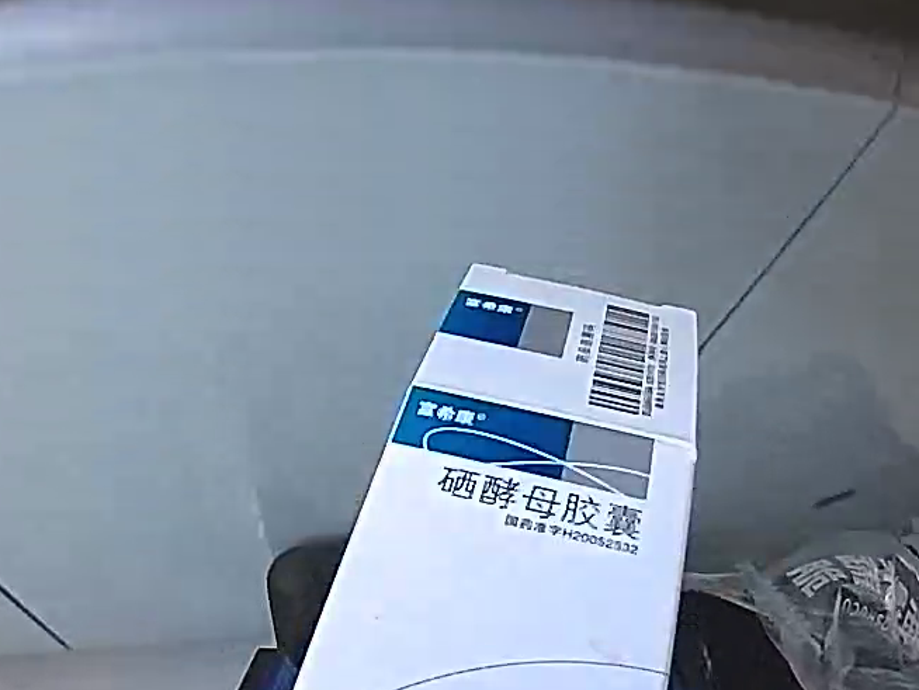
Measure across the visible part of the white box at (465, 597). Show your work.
Real size ≈ 4.4 cm
Edges: (339, 570), (670, 642)
Size in the image = √((670 - 339)² + (642 - 570)²) = 339 px
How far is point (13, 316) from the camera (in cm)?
24.9
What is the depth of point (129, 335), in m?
0.278
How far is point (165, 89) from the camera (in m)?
0.178
